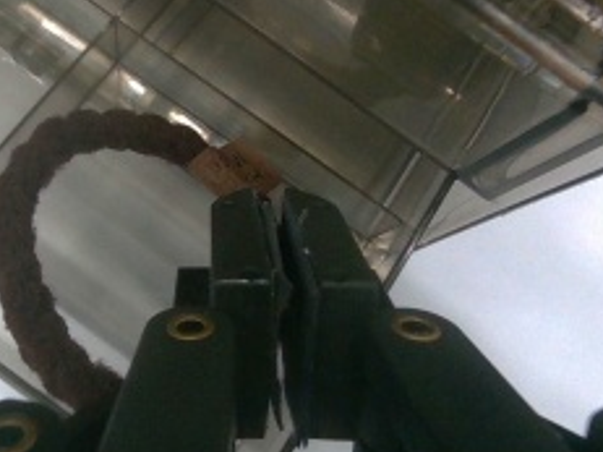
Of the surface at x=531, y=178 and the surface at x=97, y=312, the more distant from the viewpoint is the surface at x=97, y=312.
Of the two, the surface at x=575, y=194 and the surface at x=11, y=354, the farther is the surface at x=575, y=194.
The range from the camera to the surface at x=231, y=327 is 3 inches.
